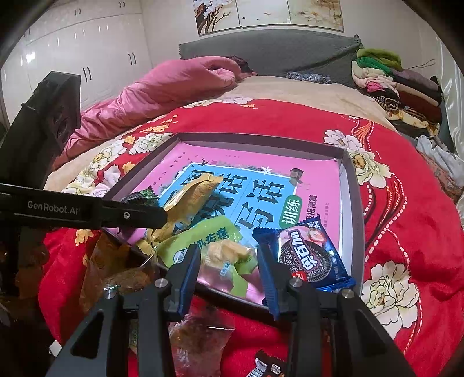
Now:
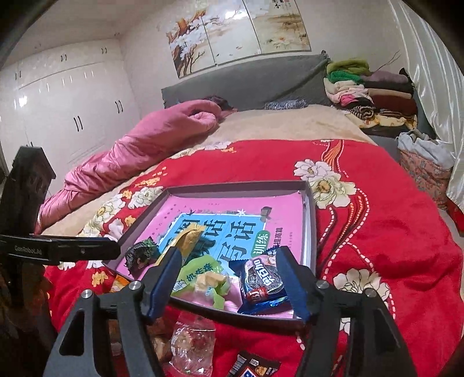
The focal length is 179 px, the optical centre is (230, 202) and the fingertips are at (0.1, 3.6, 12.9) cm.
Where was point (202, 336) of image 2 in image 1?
[213, 335]
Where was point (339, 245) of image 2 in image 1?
[381, 230]
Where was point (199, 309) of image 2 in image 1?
[209, 294]
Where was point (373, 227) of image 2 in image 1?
[411, 219]
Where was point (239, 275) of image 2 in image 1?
[267, 249]
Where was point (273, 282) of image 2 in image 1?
[316, 265]
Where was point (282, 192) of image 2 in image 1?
[315, 156]
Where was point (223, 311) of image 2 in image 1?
[246, 300]
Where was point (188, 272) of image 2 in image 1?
[196, 237]
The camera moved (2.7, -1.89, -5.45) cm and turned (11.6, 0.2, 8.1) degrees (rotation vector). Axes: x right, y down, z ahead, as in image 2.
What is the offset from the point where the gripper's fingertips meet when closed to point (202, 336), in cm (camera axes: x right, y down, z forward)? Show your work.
In image 1: (213, 335)
Lens distortion: too large to triangulate
Estimated depth ≈ 12.6 cm
Right of the camera ≈ -2.5 cm
Down from the camera ≈ 12.1 cm
Offset = (right, down, depth) - fingertips = (-2.5, 12.1, 12.6) - (0.1, 3.6, 12.9) = (-2.6, 8.5, -0.3) cm
If I closed now, would that point be between the fingertips? no
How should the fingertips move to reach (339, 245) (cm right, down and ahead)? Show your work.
In image 1: (381, 230)
Lens distortion: too large to triangulate
Estimated depth ≈ 18.1 cm
Right of the camera ≈ 13.2 cm
Down from the camera ≈ 5.2 cm
Offset = (right, down, depth) - fingertips = (13.2, 5.2, 18.1) - (0.1, 3.6, 12.9) = (13.1, 1.6, 5.2) cm
If I closed now, would that point be between the fingertips? no
